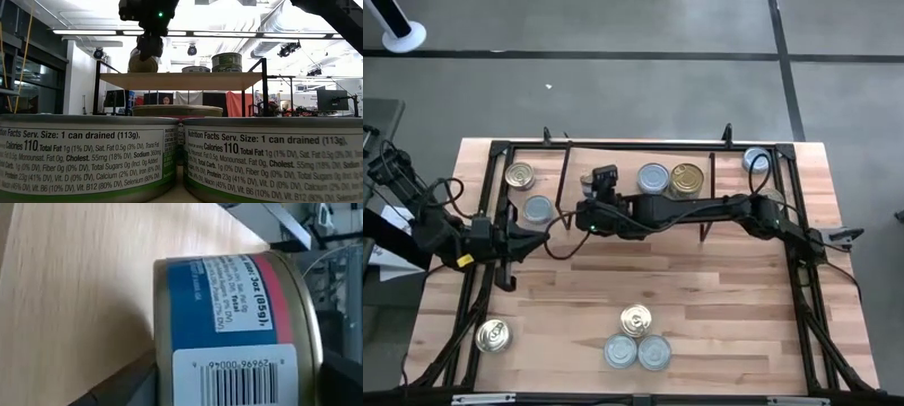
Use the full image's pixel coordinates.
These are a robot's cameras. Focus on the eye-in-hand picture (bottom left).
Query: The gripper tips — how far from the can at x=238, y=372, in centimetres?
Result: Estimated at 2 centimetres.
